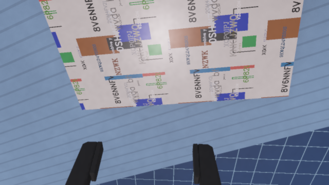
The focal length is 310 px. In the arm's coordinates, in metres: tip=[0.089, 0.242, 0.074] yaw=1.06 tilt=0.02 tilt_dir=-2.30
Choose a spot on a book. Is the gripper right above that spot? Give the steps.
Book: pixel (174, 49)
Going straight down, the gripper lands at: (161, 33)
Gap right in the image ≈ 0.010 m
Gap up in the image ≈ -0.012 m
Image right, in the arm's axes = (cos(yaw), sin(yaw)) = (cos(1.06), sin(1.06)) = (0.489, 0.872)
Image up, in the arm's axes = (-sin(yaw), cos(yaw)) = (-0.872, 0.489)
Move = gap right * image right + gap up * image up = 0.010 * (0.489, 0.872) + (-0.012) * (-0.872, 0.489) = (0.015, 0.003) m
Goal = tip + move = (0.089, 0.242) + (0.015, 0.003) = (0.104, 0.245) m
Length of the move = sqrt(0.015^2 + 0.003^2) = 0.015 m
Lined up (within 0.02 m)? 0.015 < 0.02, so yes
